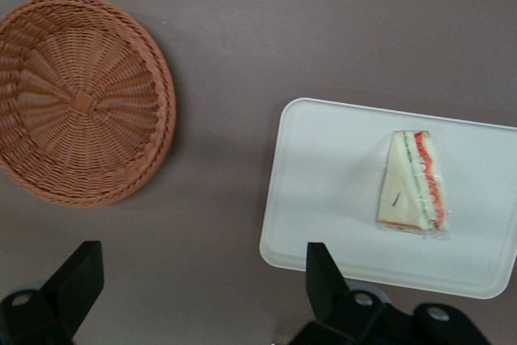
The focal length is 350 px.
Which thirds line could the sandwich reach without crossing the centre of the frame: right or left?
1) left 2) right
-> 2)
Would rotating the camera to the left push the round reddish-brown basket seen at (73, 99) further from the centre of view?
1) no 2) yes
-> 1)
If the image were rotated a full 360 degrees, which side would the sandwich be on, right or left?
1) right 2) left
-> 1)
